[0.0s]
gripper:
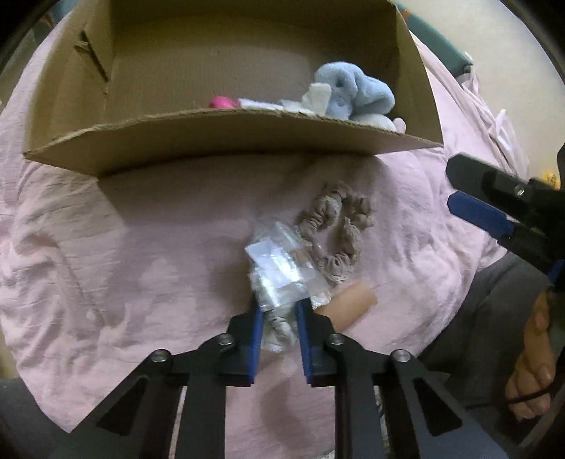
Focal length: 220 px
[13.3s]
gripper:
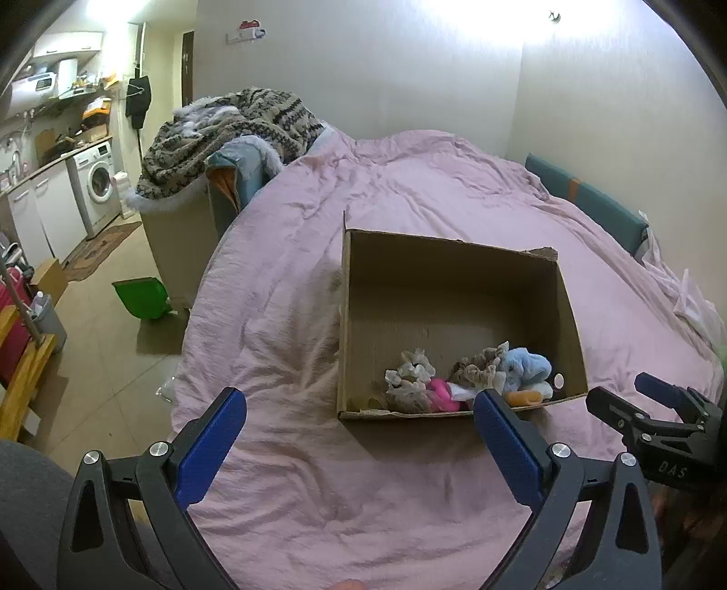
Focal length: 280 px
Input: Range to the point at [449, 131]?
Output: about 146.7 centimetres
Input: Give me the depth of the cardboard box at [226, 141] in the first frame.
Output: about 11.7 centimetres
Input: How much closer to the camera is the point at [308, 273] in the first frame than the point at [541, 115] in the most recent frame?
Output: 101.3 centimetres
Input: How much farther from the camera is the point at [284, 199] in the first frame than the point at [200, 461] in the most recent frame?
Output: 9.5 centimetres
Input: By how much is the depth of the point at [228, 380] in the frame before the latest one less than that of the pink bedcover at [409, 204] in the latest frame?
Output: 77.3 centimetres
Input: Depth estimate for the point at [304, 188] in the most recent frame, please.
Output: about 66.9 centimetres
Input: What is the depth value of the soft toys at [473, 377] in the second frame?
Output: about 28.6 centimetres
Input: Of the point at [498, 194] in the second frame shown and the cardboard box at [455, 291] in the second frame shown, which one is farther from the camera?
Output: the point at [498, 194] in the second frame shown
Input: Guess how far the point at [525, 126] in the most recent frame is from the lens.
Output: about 130.3 centimetres
